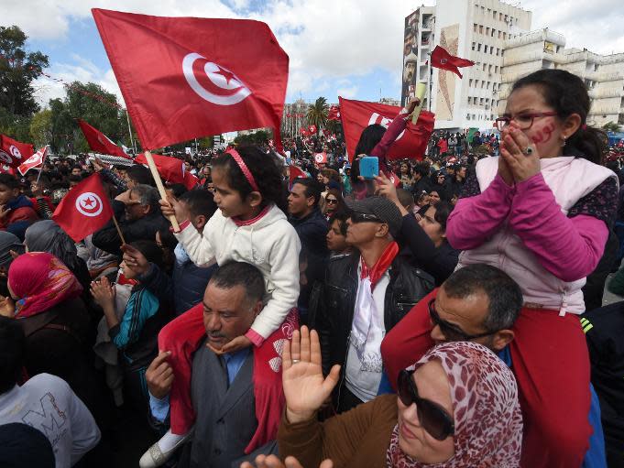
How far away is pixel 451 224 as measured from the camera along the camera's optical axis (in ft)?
5.17

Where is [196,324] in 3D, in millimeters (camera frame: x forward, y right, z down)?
(2116, -697, 547)

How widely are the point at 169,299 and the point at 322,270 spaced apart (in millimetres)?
1242

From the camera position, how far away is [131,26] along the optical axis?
2.37 meters

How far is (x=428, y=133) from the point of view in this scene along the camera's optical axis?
17.7 ft

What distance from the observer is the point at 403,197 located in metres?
3.88

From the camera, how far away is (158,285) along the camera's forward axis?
2.68 m

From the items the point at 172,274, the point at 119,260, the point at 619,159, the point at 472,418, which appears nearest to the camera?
the point at 472,418

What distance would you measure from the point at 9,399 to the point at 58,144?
4475 centimetres

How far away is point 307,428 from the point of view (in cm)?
134

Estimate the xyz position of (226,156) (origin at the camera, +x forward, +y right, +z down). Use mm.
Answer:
(2212, -537, -490)

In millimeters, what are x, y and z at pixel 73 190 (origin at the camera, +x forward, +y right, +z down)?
(3514, -2396, -441)

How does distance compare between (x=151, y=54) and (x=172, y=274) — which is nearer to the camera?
(x=151, y=54)

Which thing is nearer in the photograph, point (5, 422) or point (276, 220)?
point (5, 422)

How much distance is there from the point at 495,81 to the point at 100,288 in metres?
76.4

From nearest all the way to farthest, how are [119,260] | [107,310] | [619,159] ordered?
1. [107,310]
2. [119,260]
3. [619,159]

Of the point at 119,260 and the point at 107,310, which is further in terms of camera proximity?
the point at 119,260

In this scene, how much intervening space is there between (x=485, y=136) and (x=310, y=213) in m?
48.2

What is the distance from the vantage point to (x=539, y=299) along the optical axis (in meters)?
1.49

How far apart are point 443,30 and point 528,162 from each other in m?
72.4

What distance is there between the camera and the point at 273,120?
8.75ft

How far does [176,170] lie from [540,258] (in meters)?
6.50

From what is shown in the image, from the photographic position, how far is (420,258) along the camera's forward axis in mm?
2731
